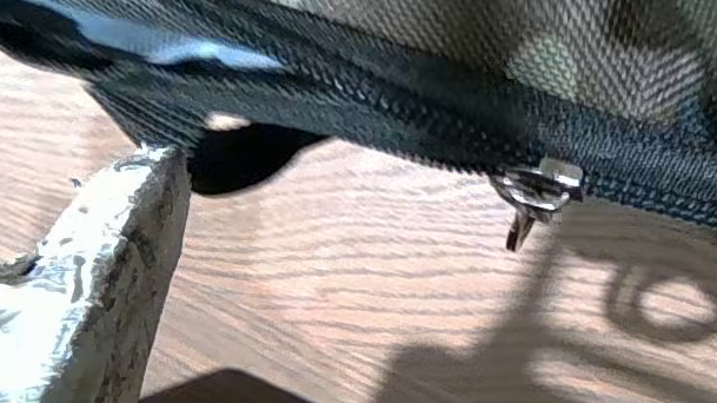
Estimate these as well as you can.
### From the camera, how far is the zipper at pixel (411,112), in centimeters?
about 10.4 centimeters

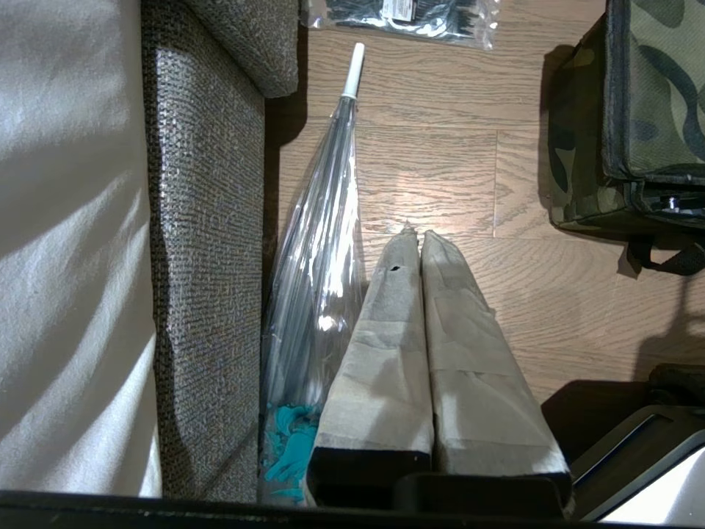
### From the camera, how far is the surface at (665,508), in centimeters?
about 32.3 centimeters

